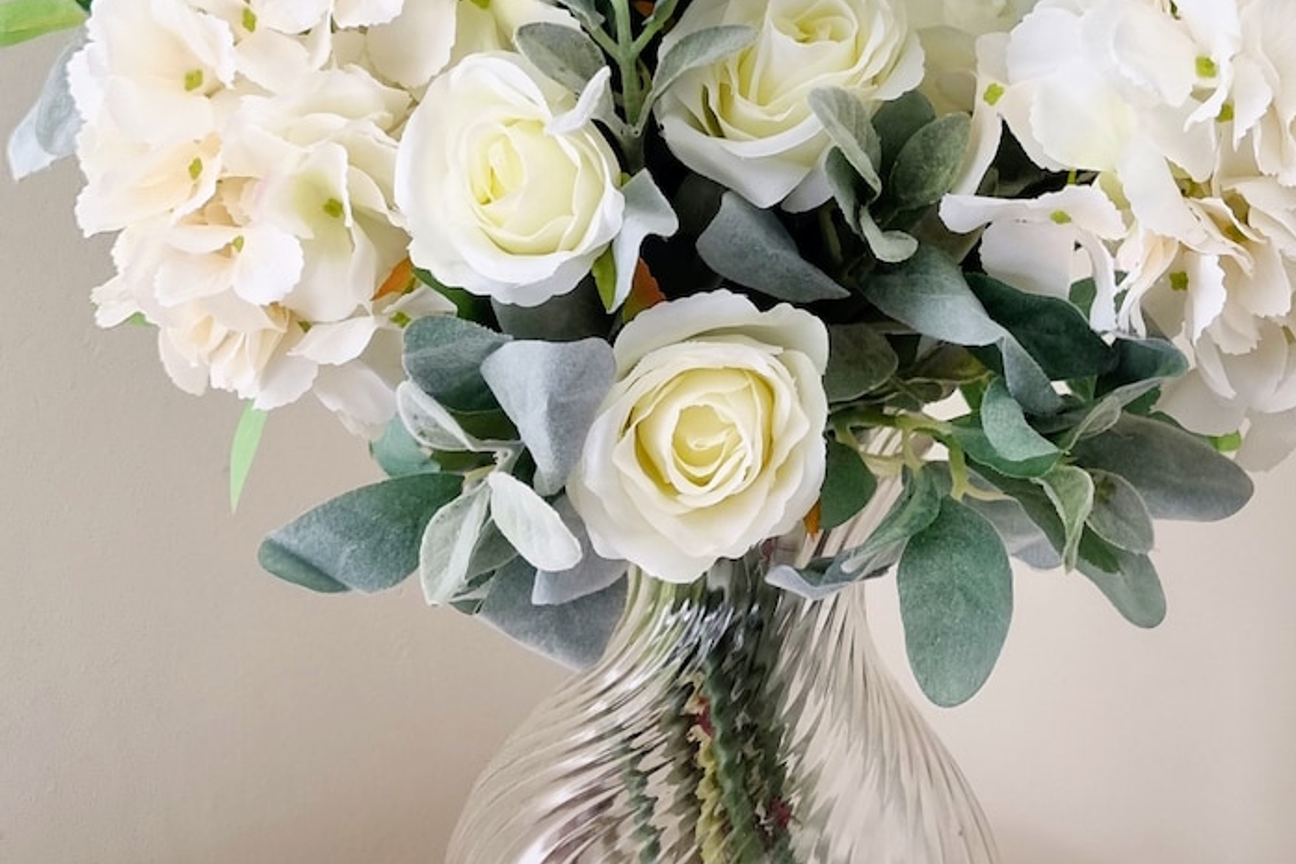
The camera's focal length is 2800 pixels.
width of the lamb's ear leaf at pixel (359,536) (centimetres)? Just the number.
3.0
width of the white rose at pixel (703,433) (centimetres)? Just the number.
7.9
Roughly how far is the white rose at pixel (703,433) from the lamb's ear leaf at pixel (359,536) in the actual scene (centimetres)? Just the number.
11.4
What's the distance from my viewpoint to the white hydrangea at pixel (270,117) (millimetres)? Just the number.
747
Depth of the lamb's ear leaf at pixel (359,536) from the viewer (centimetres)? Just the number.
79.7
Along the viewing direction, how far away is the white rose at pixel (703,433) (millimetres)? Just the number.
748
